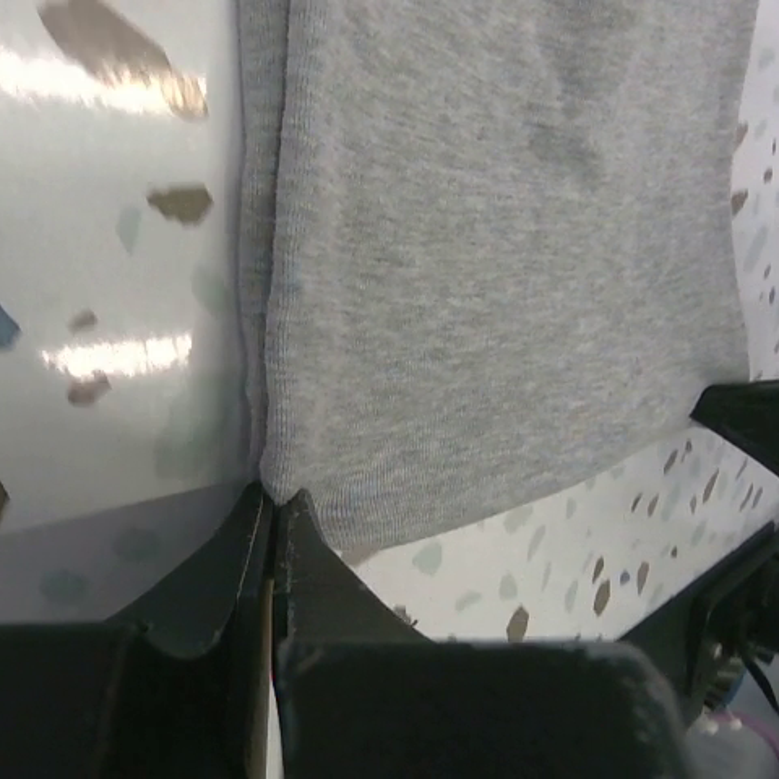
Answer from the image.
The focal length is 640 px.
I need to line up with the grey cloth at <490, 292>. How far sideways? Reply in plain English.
Measured left/right from the fingertips, the grey cloth at <490, 292> sits 5.8 cm to the right.
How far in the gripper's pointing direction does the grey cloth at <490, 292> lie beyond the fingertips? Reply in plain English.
Along where the gripper points, the separation between its tips and the grey cloth at <490, 292> is 5.6 cm.
